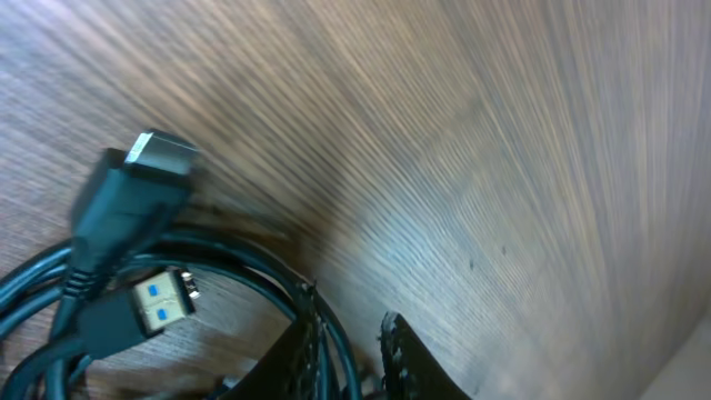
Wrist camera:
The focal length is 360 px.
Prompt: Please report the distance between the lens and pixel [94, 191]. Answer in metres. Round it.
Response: ~0.09 metres

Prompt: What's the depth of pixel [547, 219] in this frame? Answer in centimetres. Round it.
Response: ~24 centimetres

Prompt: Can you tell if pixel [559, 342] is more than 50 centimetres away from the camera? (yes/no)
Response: no

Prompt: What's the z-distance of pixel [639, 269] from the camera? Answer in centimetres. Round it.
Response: ~40 centimetres

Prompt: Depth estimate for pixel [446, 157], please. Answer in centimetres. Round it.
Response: ~17 centimetres

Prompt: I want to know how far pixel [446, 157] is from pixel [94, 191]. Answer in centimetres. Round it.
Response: ~14 centimetres

